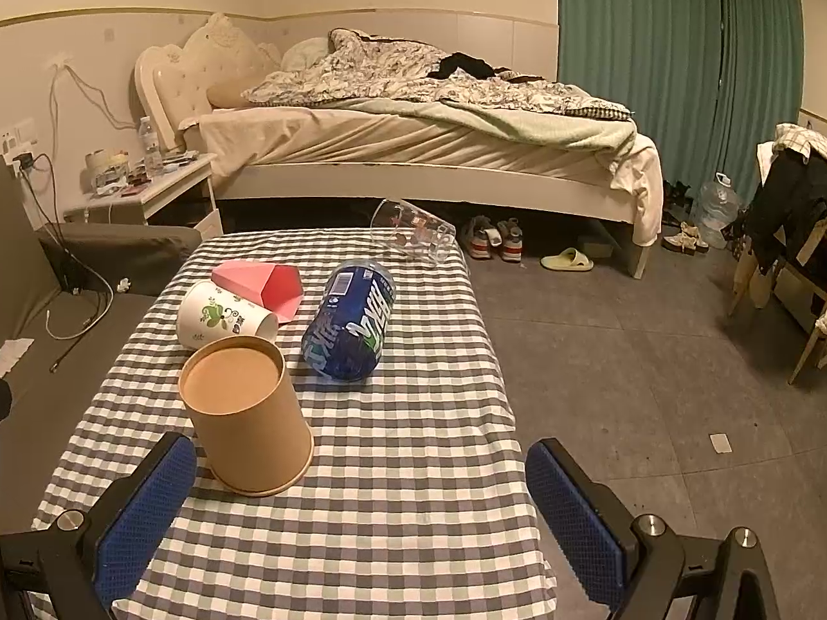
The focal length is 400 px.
Q1. To separate the cup from the blue bottle at (x=343, y=342) by inserting the gripper between them, on which side of the cup does it enter in the image, left or right?
A1. Right

Q2. One person says the cup is left of the blue bottle at (x=343, y=342) in the camera view; another says right. Which word did the correct person use: left or right?
A2. Left

